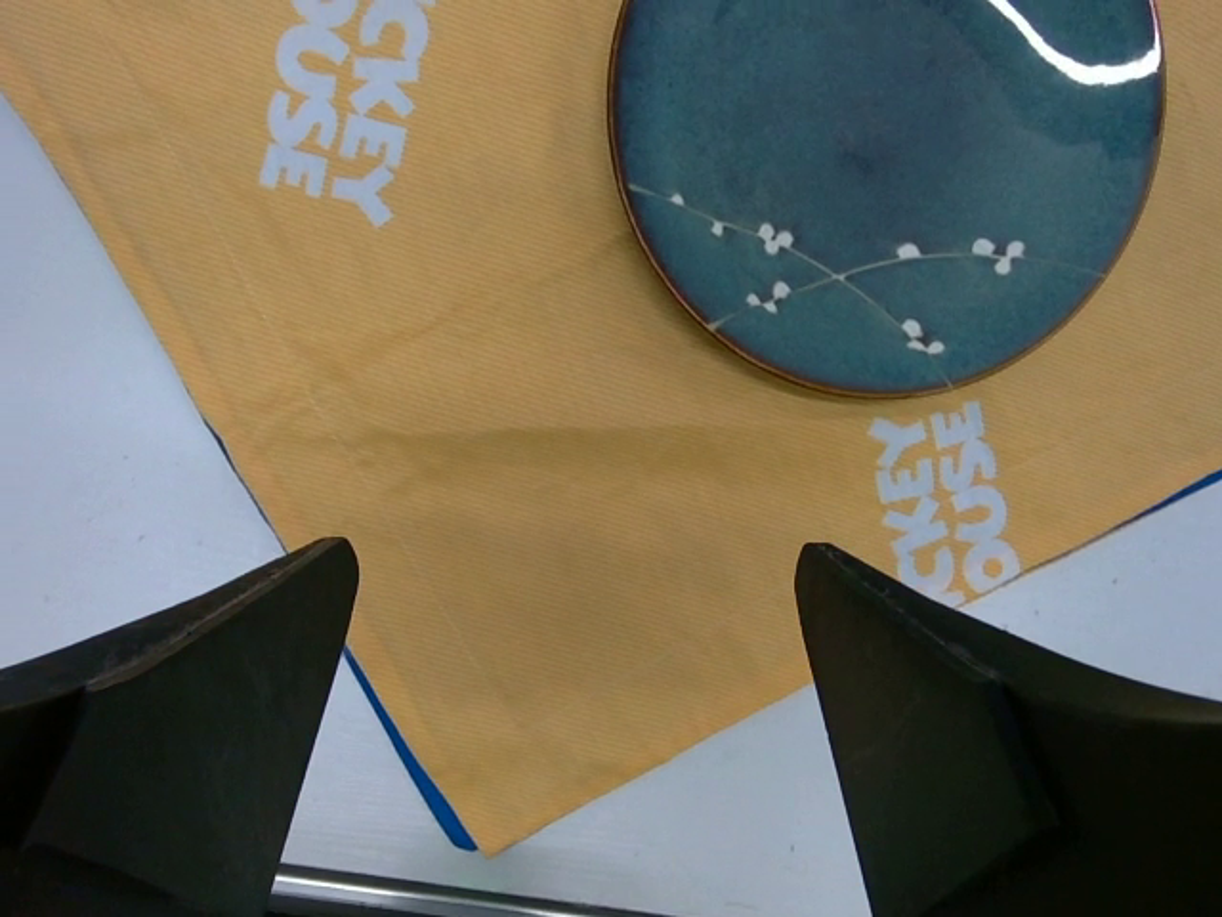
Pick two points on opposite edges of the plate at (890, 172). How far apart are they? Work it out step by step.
Real size ≈ 20.4 cm
Edge pixels: (625, 196), (1144, 196)
Size in pixels = 1144 − 625 = 519 px
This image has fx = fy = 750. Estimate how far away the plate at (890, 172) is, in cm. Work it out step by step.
Depth = focal length × real size / size in pixels = 750 × 20.4 / 519 = 29.5 cm
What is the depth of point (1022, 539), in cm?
32.9
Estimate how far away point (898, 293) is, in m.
0.301
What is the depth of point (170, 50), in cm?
27.7
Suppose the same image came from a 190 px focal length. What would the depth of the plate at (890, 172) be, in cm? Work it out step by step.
Depth = focal length × real size / size in pixels = 190 × 20.4 / 519 = 7.5 cm
